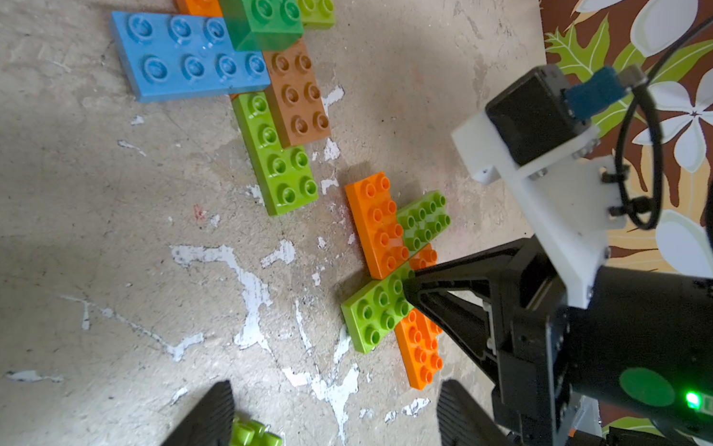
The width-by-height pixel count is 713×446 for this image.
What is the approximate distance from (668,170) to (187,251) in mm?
719

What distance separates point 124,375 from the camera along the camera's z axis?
131 millimetres

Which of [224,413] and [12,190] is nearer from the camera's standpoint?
[224,413]

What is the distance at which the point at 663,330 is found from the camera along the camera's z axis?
0.127m

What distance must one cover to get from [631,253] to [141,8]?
747mm

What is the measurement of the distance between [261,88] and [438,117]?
0.203 meters

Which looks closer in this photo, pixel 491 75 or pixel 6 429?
pixel 6 429

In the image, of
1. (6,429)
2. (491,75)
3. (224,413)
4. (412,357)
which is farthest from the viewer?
(491,75)

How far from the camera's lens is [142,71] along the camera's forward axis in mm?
126

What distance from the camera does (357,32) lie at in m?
0.248

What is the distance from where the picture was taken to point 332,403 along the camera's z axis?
0.206m

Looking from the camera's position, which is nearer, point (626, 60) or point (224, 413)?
point (224, 413)

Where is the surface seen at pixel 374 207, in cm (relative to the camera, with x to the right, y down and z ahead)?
(1.1, -1.0, 21.7)

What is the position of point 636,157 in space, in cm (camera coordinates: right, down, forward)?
(48.0, -10.7, 57.8)

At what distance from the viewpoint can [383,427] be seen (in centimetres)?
23.6

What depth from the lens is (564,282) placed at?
0.146 m

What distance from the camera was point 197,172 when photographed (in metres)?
0.157

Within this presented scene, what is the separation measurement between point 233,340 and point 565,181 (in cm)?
17.3

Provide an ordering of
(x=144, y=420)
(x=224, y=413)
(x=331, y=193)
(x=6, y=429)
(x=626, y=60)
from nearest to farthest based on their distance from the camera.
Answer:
(x=224, y=413), (x=6, y=429), (x=144, y=420), (x=331, y=193), (x=626, y=60)

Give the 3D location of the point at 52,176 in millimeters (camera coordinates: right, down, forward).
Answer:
(-118, -17, 118)

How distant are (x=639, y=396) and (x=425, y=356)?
135mm

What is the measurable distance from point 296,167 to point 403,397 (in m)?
0.185

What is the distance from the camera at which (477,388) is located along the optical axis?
0.334m
